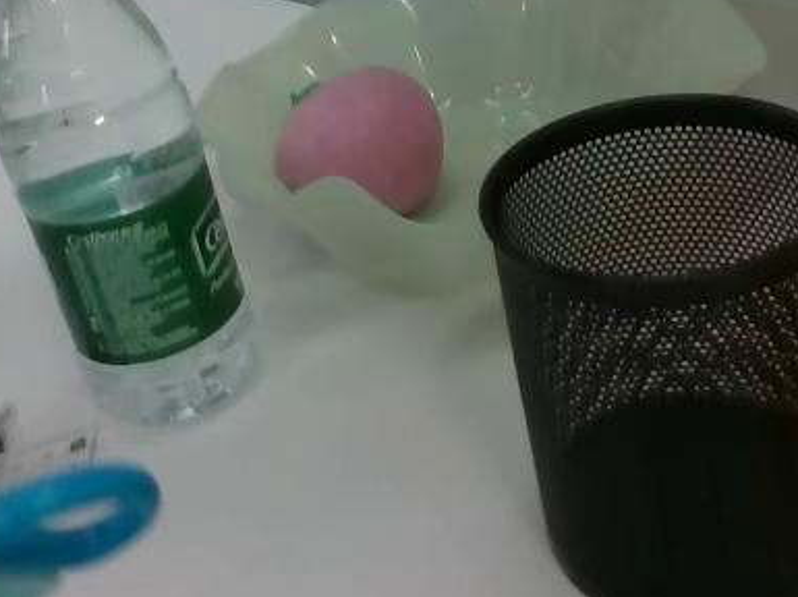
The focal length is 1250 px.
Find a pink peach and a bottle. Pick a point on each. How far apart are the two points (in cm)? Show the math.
Pink peach: pixel (361, 137), depth ≈ 46.5 cm
Bottle: pixel (112, 208), depth ≈ 37.5 cm
Offset in the image plane ≈ 7.8 cm
Depth offset = 46.5 − 37.5 = 9.0 cm
Straight-line distance = √(offset in the image plane² + depth offset²) = √(7.8² + 9.0²) = 11.9 cm
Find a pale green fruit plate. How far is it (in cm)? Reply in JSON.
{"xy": [583, 30], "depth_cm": 54.0}
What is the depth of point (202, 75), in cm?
68.2
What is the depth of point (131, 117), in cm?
37.2
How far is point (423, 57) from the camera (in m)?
0.570
